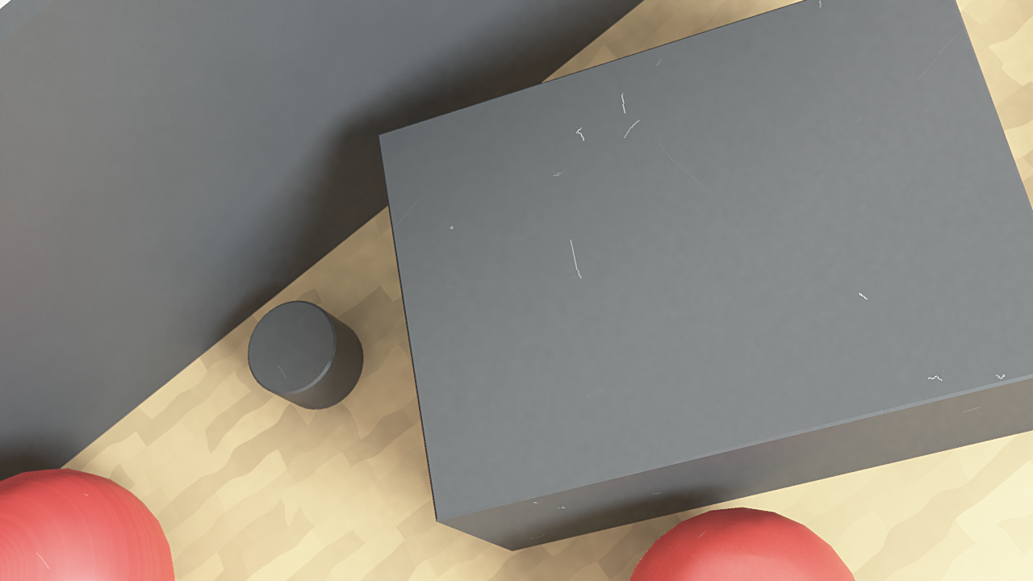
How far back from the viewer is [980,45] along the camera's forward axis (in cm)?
40.5

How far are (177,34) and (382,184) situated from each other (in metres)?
0.12

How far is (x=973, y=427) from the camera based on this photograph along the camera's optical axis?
34.3 centimetres

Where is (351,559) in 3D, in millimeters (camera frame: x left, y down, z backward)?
(56, 91, -413)

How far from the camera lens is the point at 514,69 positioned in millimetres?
433

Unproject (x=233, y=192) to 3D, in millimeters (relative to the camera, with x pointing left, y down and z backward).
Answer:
(91, -31, -394)

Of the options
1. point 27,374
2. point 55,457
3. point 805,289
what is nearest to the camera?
point 805,289

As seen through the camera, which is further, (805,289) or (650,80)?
(650,80)

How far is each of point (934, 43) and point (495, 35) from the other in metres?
0.14

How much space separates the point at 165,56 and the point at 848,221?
0.19m

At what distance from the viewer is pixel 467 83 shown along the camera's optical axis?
1.387ft

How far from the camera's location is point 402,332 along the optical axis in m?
0.43

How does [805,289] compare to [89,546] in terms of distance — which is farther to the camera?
[89,546]

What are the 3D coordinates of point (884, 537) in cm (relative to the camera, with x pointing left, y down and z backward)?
(-11.0, 7.4, -36.6)

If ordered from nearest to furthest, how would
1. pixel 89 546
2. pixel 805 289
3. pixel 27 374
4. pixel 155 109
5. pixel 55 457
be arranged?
pixel 805 289, pixel 155 109, pixel 89 546, pixel 27 374, pixel 55 457

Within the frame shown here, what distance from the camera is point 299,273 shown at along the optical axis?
0.45m

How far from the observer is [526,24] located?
1.368 ft

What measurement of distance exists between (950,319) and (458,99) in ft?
0.62

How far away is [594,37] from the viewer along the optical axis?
44.7 centimetres

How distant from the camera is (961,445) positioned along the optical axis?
36.4 cm

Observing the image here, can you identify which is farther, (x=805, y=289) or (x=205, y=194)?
(x=205, y=194)

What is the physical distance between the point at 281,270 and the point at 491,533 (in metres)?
0.14

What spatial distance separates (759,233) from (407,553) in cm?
16.4
